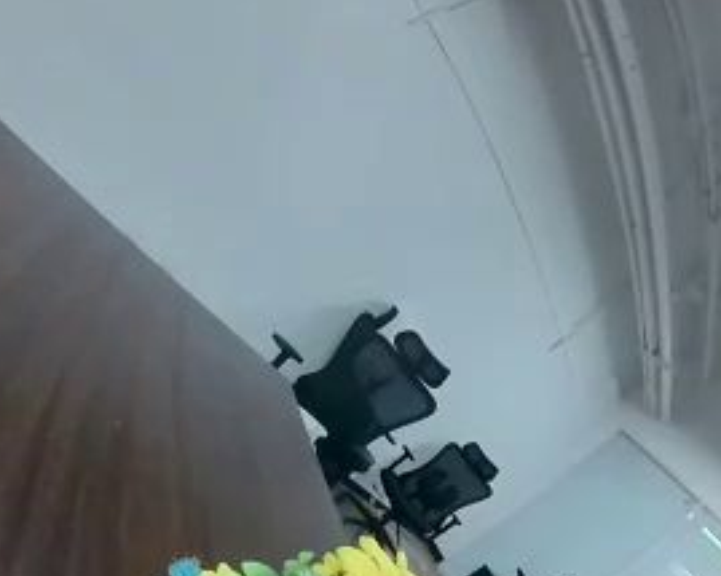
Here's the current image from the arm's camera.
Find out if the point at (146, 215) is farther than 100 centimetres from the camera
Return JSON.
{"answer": true}
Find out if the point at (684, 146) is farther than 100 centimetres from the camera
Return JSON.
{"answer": true}
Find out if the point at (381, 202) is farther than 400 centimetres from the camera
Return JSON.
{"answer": false}
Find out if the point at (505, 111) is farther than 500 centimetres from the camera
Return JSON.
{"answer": false}
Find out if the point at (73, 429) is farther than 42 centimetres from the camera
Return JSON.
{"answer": false}
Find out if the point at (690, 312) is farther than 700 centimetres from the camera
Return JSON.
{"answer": false}
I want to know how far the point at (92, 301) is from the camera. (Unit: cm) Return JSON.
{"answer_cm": 37}
